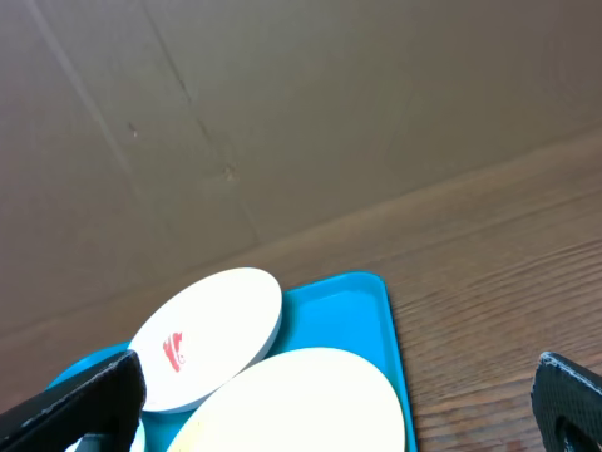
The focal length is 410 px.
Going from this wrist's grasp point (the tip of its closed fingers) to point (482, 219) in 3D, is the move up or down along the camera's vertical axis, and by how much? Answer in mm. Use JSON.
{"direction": "up", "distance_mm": 43}

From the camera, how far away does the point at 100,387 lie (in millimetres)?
82

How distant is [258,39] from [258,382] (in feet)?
1.405

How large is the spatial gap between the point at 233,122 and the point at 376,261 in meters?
0.292

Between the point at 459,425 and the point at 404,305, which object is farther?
the point at 404,305

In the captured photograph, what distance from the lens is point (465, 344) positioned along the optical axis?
316mm

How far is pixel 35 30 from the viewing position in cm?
56.6

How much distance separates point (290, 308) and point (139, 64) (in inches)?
15.45

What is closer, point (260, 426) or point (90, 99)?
point (260, 426)

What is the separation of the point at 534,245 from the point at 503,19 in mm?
317

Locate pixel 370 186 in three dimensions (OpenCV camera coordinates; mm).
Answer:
(108, -61, 619)

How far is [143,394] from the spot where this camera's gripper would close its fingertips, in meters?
0.046

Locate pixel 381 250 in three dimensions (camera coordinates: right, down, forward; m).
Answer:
(0.100, 0.030, 0.493)

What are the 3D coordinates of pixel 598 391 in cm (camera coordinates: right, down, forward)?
(5.3, 3.0, 6.8)

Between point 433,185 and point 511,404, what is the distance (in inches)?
14.99

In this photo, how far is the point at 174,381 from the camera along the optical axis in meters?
0.426

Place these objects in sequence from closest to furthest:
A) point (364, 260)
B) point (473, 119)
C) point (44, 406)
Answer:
1. point (44, 406)
2. point (364, 260)
3. point (473, 119)

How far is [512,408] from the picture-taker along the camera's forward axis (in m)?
0.255

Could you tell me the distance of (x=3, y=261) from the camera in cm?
72.4

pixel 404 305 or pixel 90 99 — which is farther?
pixel 90 99

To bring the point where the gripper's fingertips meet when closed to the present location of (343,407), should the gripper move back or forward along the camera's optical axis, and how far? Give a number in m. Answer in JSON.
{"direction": "forward", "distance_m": 0.211}

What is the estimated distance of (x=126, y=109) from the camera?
601 mm

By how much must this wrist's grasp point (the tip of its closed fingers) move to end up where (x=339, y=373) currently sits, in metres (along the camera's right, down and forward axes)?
(0.022, 0.081, 0.224)

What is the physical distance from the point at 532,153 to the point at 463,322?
1.095ft

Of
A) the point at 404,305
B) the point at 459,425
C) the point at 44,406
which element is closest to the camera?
the point at 44,406

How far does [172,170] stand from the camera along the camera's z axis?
63.4cm

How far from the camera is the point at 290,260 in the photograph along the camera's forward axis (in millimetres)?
572
